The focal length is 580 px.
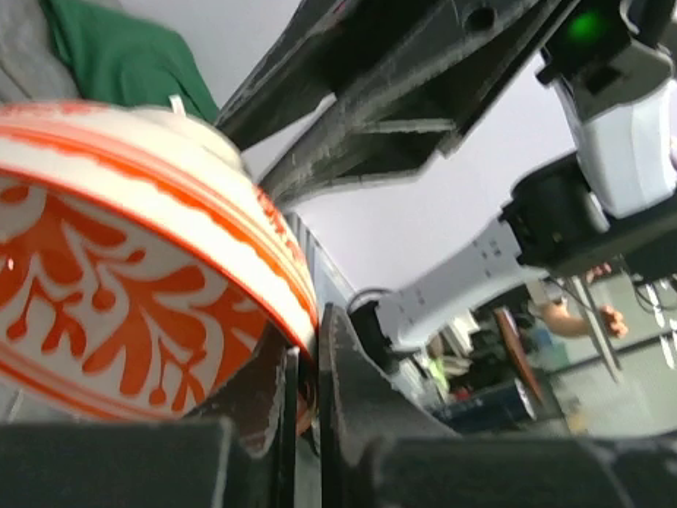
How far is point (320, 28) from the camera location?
0.165 metres

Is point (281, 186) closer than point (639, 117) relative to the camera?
Yes

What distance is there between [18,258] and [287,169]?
0.272ft

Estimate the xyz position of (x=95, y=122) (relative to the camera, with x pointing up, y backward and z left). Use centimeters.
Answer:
(2.5, -10.6, 4.6)

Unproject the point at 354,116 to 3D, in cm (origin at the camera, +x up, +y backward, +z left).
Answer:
(3.8, -15.8, -0.4)

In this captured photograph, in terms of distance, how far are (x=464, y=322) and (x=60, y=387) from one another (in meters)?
1.547

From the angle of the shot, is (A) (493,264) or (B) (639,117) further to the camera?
(A) (493,264)

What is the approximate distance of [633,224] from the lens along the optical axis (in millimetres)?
470

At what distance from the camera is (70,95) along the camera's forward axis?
1.723 feet

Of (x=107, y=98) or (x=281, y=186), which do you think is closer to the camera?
(x=281, y=186)

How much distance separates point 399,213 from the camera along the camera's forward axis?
3.153 ft

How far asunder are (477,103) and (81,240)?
136mm

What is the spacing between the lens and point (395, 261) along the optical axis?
103.0cm

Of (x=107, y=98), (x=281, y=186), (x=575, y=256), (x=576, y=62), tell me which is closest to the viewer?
(x=281, y=186)

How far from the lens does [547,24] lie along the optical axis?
0.186 metres

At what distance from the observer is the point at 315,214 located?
3.202ft

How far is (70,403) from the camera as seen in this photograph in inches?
6.79

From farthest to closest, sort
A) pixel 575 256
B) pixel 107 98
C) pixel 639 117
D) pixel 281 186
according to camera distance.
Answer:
1. pixel 107 98
2. pixel 575 256
3. pixel 639 117
4. pixel 281 186

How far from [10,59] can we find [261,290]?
47.8 centimetres

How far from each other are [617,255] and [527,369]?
3227 mm

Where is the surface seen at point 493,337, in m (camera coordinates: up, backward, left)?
(-0.593, -4.134, -1.102)

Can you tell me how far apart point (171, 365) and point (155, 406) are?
0.013 metres

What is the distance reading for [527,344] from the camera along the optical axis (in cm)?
405.1
